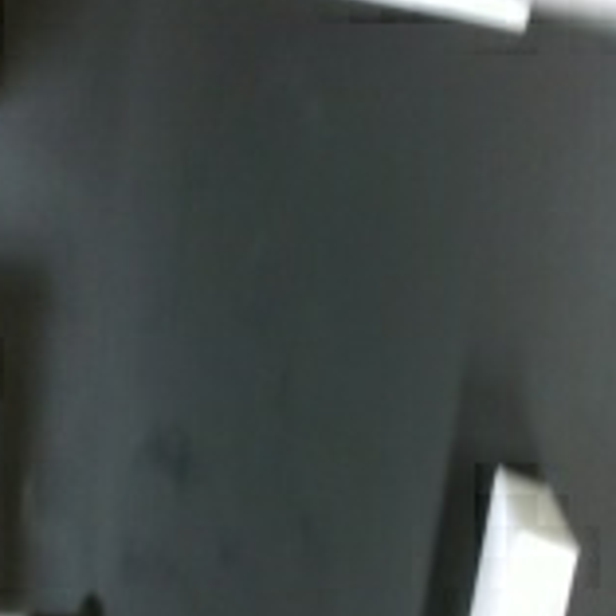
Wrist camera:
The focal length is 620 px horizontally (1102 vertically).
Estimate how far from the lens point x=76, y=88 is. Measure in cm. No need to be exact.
The depth is 22 cm.
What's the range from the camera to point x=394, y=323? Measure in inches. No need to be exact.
Approximately 9 in.
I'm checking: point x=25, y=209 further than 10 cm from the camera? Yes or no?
Yes.
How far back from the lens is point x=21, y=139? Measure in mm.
Close to 227 mm.
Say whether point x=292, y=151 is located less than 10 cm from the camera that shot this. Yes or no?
No.
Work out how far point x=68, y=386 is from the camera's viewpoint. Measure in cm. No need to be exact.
Point x=68, y=386 sits about 24 cm away.
